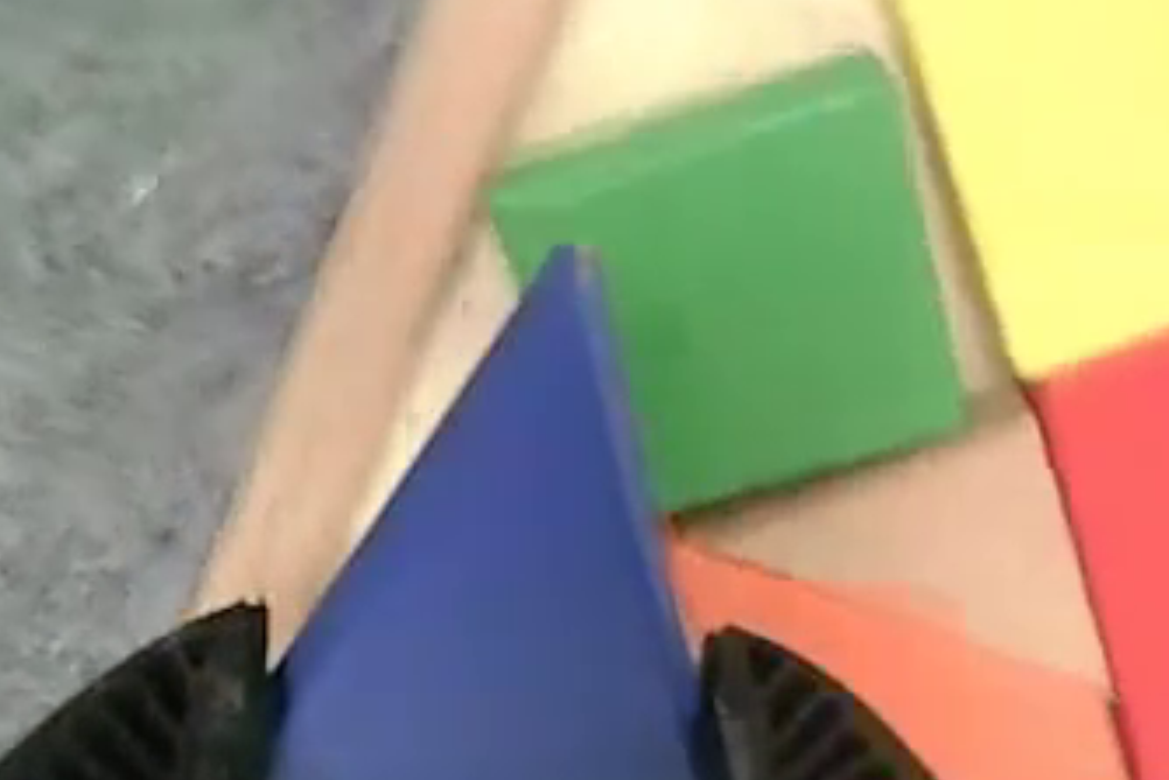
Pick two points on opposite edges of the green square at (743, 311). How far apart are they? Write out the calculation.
Actual size ≈ 3.7 cm
Endpoints: (681, 108), (795, 479)
Size in pixels = √((795 - 681)² + (479 - 108)²) = 388 px
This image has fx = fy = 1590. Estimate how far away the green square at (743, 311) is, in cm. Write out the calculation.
Distance from the camera = focal length · actual size / size in pixels = 1590 · 3.7 / 388 = 15.2 cm
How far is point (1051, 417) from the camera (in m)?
0.15
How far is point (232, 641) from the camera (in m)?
0.12
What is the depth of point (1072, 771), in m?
0.18
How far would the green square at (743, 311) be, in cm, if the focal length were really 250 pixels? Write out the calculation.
Distance from the camera = focal length · actual size / size in pixels = 250 · 3.7 / 388 = 2.4 cm
